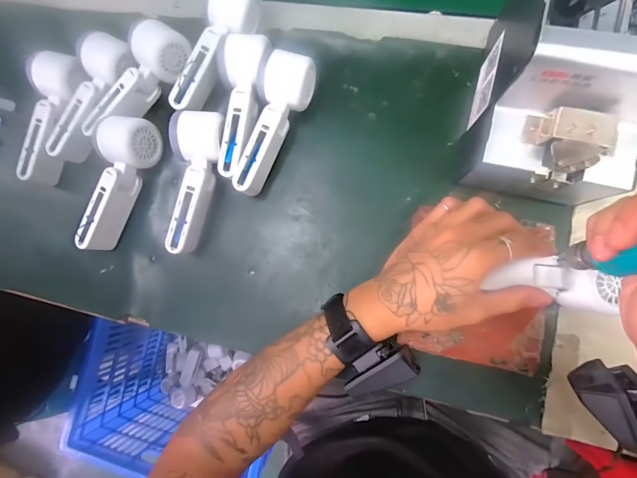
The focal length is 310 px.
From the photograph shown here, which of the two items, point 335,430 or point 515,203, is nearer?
point 515,203

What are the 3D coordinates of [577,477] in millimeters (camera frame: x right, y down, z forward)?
(770, 711, 934)

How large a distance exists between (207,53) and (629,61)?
0.382m

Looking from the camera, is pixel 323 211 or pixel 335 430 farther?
pixel 335 430

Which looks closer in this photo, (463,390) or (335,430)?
(463,390)

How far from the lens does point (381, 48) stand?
0.376 m

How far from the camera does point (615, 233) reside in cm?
18.6

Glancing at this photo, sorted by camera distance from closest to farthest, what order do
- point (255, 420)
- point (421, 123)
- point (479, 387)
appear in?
point (255, 420) < point (479, 387) < point (421, 123)

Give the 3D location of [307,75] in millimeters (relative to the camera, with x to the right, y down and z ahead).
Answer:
(-12, -185, 356)

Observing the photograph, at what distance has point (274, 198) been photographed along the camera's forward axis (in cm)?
38.8

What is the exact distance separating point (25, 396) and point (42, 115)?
0.557m

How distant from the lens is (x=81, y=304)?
16.11 inches

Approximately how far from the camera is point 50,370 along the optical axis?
656 mm

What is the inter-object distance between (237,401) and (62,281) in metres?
0.315

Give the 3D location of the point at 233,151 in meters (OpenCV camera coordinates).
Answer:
(-0.097, -0.100, 0.357)

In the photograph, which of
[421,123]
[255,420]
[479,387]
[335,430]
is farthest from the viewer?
[335,430]

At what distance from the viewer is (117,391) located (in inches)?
31.45

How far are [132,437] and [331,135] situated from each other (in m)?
0.857

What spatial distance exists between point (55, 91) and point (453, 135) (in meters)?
0.489

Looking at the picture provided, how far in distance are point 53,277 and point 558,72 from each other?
594 mm

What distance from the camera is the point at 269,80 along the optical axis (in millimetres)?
350

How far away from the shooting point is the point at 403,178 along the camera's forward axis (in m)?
0.370

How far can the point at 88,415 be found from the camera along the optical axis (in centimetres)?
71.8
